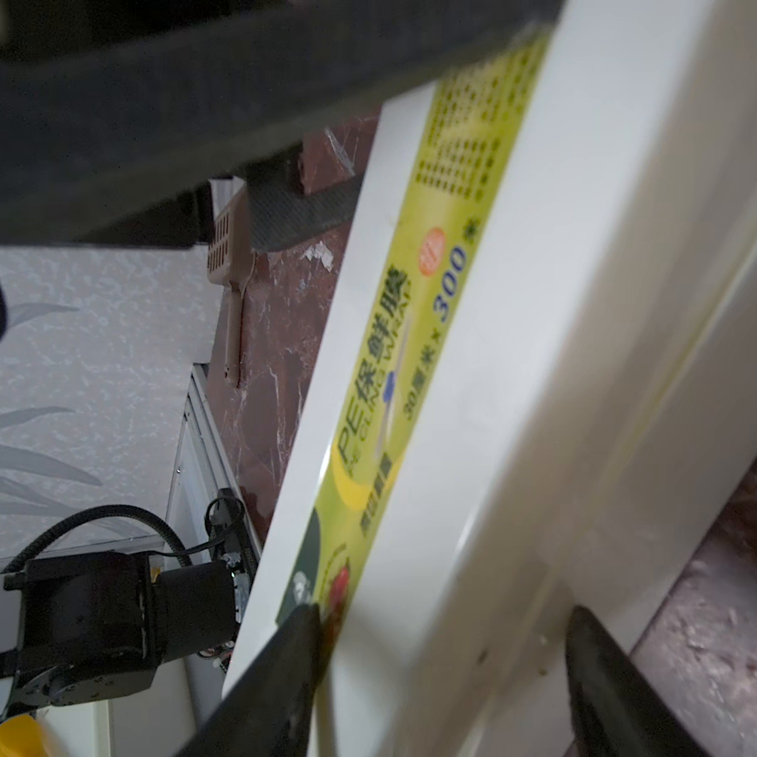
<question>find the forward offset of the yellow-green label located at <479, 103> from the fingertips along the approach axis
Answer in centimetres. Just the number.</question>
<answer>1.3</answer>
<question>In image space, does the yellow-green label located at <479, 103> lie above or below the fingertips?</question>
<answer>above</answer>
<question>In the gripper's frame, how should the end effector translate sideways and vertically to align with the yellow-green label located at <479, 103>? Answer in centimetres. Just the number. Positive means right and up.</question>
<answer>0.6, 9.4</answer>
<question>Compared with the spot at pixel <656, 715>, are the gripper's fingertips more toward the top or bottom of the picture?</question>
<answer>top</answer>
